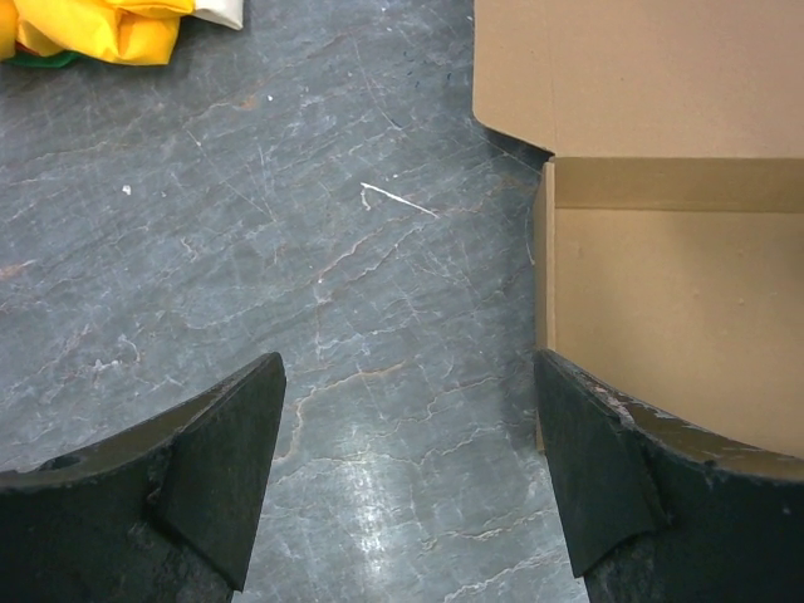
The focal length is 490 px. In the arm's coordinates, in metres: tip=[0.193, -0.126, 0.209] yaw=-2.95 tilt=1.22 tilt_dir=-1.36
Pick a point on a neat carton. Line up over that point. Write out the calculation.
Neat carton: pixel (666, 106)
Going straight down, the gripper lands at: (421, 426)
Offset right in the picture ≈ 0.172 m
Offset up in the picture ≈ 0.201 m
Picture right, in the arm's axes = (cos(yaw), sin(yaw)) = (cos(-2.95), sin(-2.95)) = (-0.982, -0.190)
Picture up, in the arm's axes = (-sin(yaw), cos(yaw)) = (0.190, -0.982)
Move = offset right * picture right + offset up * picture up = 0.172 * (-0.982, -0.190) + 0.201 * (0.190, -0.982) = (-0.131, -0.230) m
Target = tip + move = (0.193, -0.126) + (-0.131, -0.230) = (0.062, -0.356) m
Length of the move = sqrt((-0.131)^2 + (-0.230)^2) = 0.265 m
Lined up to begin with (within 0.02 m)? 0.265 >= 0.02, so no
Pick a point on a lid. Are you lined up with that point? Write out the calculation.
Lid: pixel (582, 78)
Going straight down, the gripper lands at: (421, 426)
Offset right in the picture ≈ 0.118 m
Offset up in the picture ≈ 0.226 m
Picture right, in the arm's axes = (cos(yaw), sin(yaw)) = (cos(-2.95), sin(-2.95)) = (-0.982, -0.190)
Picture up, in the arm's axes = (-sin(yaw), cos(yaw)) = (0.190, -0.982)
Move = offset right * picture right + offset up * picture up = 0.118 * (-0.982, -0.190) + 0.226 * (0.190, -0.982) = (-0.073, -0.244) m
Target = tip + move = (0.193, -0.126) + (-0.073, -0.244) = (0.120, -0.370) m
Length of the move = sqrt((-0.073)^2 + (-0.244)^2) = 0.255 m
Lined up (within 0.02 m)? 0.255 >= 0.02, so no
